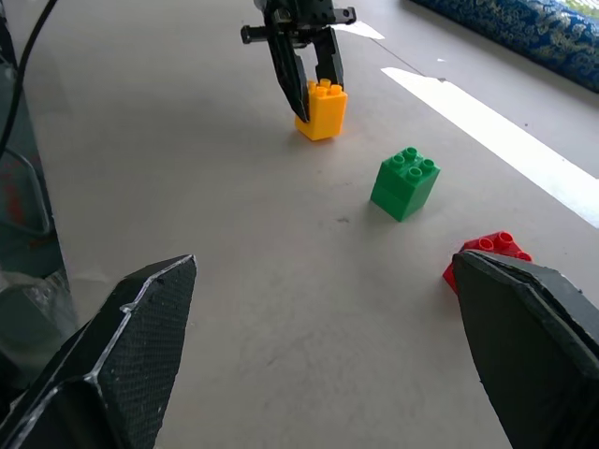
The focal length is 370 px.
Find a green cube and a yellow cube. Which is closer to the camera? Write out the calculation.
Green cube: at (404, 183), depth ~ 25.1 cm
Yellow cube: at (320, 107), depth ~ 29.7 cm
Comparison: 25.1 < 29.7
Closer to the camera: green cube
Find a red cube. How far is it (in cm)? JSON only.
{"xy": [502, 243], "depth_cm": 20.9}
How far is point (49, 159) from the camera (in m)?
0.284
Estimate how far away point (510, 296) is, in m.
0.072
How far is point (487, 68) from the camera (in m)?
0.436
